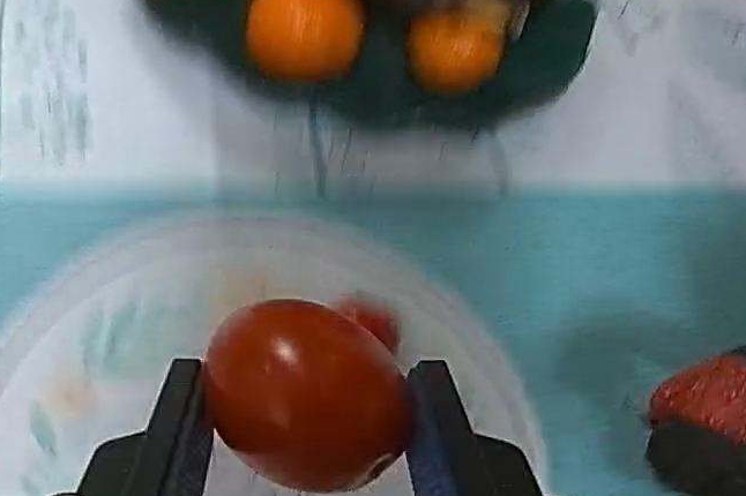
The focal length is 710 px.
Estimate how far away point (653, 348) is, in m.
0.267
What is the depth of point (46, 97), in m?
0.268
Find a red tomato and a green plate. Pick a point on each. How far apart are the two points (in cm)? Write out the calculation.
Red tomato: at (304, 392), depth ~ 10.4 cm
Green plate: at (542, 59), depth ~ 31.0 cm
Gap in the image plane ~ 14.7 cm
Depth gap = 31.0 - 10.4 = 20.6 cm
Total distance = sqrt(gap in the image plane**2 + depth gap**2) = sqrt(14.7**2 + 20.6**2) = 25.3 cm
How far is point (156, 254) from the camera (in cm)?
24.6
